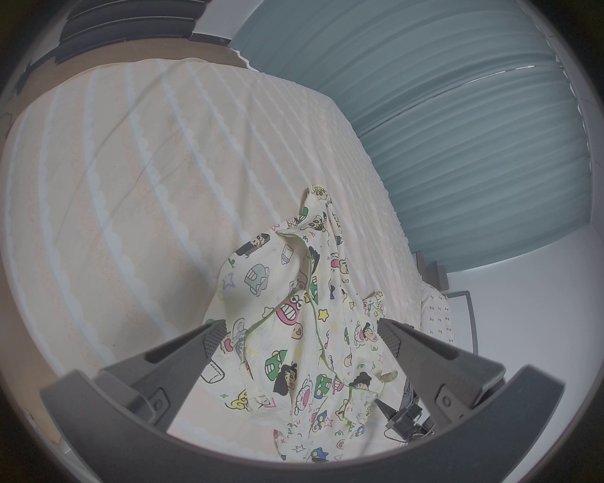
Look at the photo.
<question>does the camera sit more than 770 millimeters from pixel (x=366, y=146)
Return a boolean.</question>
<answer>True</answer>
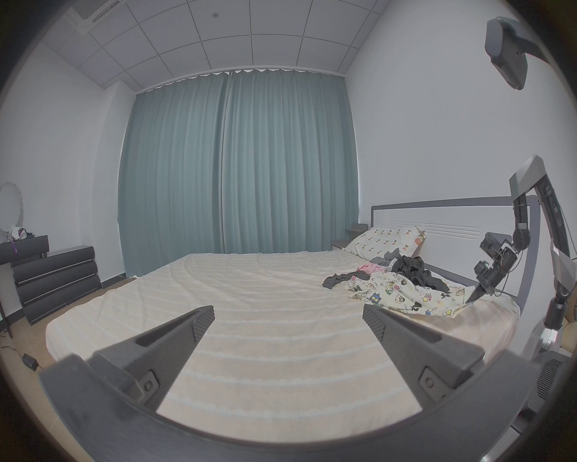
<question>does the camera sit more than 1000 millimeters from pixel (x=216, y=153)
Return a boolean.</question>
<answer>True</answer>
